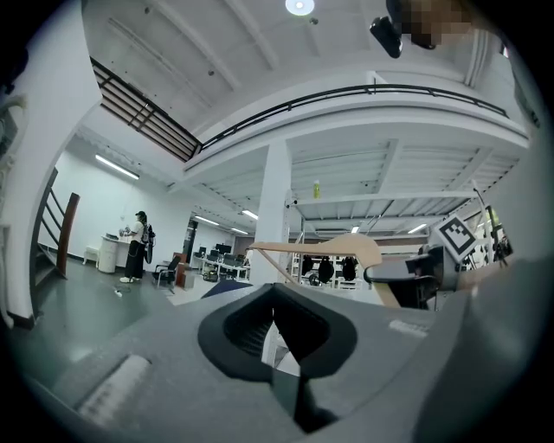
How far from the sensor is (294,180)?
264.3cm

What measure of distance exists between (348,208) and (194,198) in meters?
4.524

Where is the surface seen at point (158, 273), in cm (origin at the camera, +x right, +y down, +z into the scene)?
(-285.1, 134.7, 245.3)

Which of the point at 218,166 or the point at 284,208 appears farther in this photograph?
the point at 218,166

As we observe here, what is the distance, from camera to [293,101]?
6.247 feet

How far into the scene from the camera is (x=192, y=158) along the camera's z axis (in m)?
2.423

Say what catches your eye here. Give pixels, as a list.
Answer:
- hanger (320, 251)

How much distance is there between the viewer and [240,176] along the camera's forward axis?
105.26 inches

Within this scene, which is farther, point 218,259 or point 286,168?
point 218,259

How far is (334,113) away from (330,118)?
0.358 ft

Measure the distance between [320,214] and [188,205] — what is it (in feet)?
13.988

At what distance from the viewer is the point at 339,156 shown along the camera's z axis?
1.832 meters

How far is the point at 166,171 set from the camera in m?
2.220

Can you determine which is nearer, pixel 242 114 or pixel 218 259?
pixel 242 114

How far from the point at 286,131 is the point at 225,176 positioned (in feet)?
5.864

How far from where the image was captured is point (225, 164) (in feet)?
6.442

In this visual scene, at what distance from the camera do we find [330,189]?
2774 mm

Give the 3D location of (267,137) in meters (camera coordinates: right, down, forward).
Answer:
(-0.089, -1.111, 1.587)
